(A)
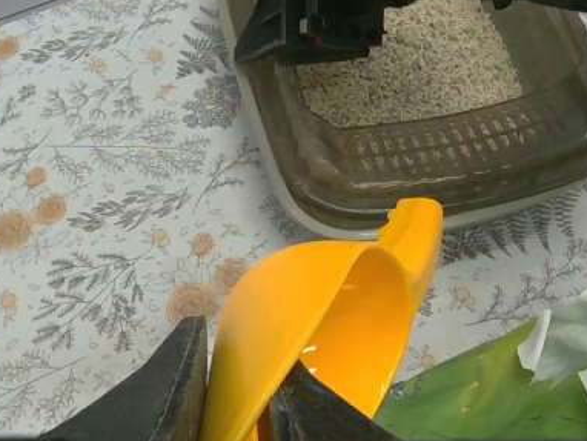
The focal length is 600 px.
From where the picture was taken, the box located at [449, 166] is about forty-three centimetres away.
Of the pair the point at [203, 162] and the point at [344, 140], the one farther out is the point at [203, 162].
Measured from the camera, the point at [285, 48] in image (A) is forty-four centimetres away.
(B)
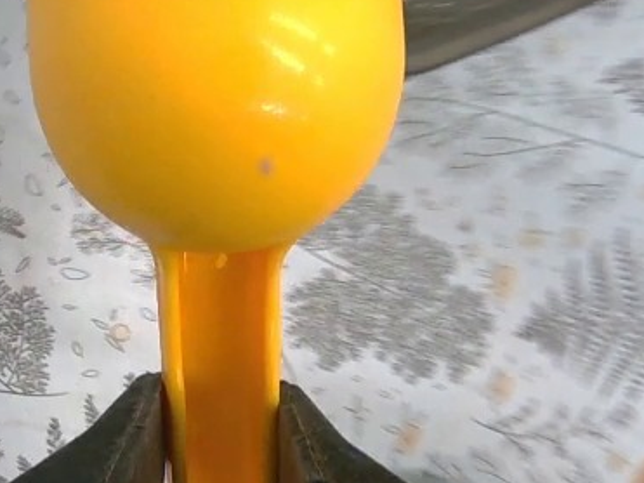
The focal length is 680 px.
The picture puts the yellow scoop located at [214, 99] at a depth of nine centimetres.
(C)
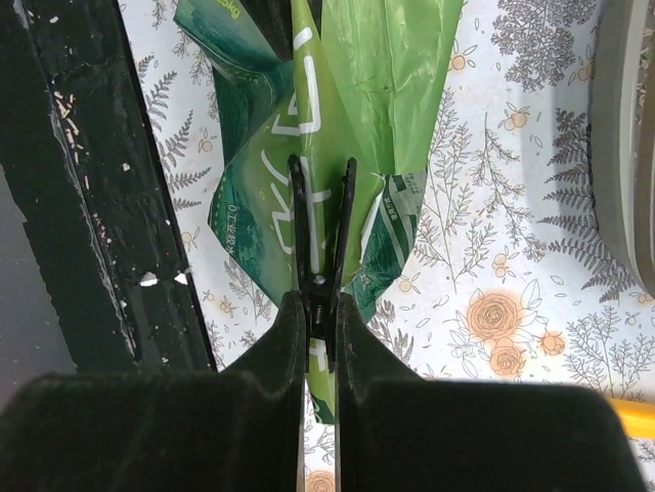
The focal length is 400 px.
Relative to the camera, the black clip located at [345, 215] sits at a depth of fourteen centimetres.
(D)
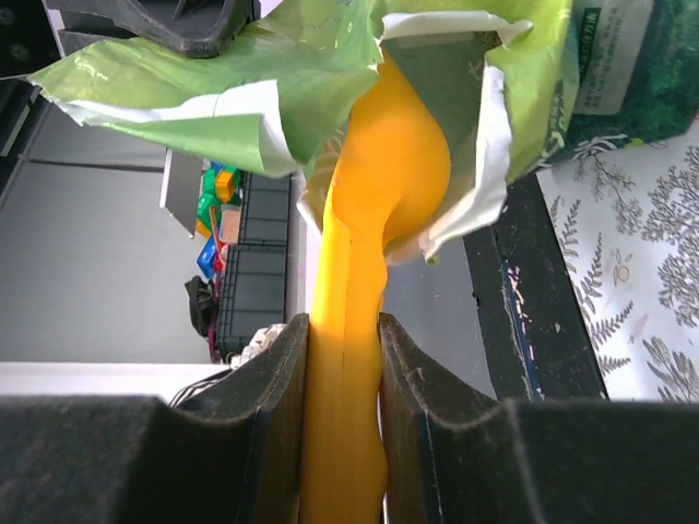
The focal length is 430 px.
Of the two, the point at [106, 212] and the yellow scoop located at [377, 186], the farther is the point at [106, 212].
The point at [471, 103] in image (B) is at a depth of thirty-five centimetres.
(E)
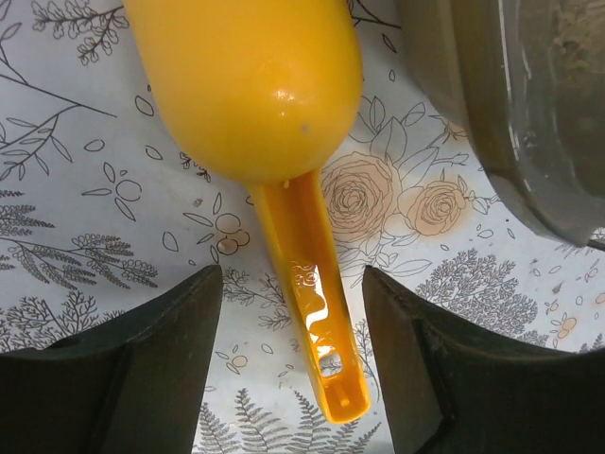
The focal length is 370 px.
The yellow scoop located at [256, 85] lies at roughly nine centimetres from the camera.
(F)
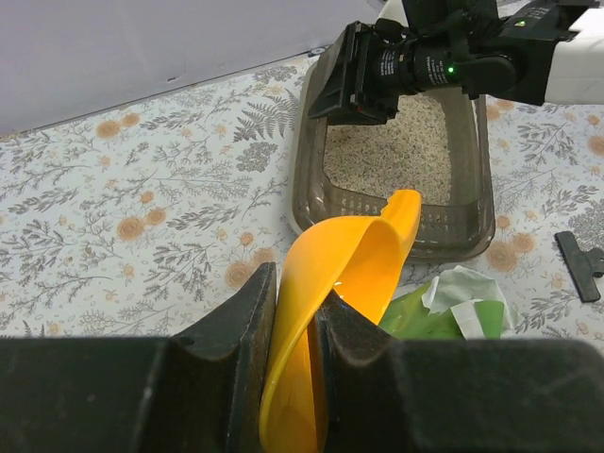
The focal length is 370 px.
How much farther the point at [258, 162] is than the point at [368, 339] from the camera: fifty-two centimetres.
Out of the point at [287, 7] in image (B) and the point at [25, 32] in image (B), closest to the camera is the point at [287, 7] in image (B).
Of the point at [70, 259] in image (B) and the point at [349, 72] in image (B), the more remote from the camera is the point at [70, 259] in image (B).
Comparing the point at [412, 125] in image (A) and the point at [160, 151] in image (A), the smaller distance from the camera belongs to the point at [412, 125] in image (A).
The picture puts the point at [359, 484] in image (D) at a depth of ten centimetres.
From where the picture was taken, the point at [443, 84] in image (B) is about thirty-five centimetres away.
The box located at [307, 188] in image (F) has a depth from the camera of forty-seven centimetres.
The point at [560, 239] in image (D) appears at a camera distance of twenty-seven centimetres.
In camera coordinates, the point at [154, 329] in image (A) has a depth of forty-seven centimetres.
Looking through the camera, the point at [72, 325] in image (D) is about two hundred forty-two centimetres away.
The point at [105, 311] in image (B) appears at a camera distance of twenty-eight centimetres.
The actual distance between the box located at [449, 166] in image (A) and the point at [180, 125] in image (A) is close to twenty-five centimetres.
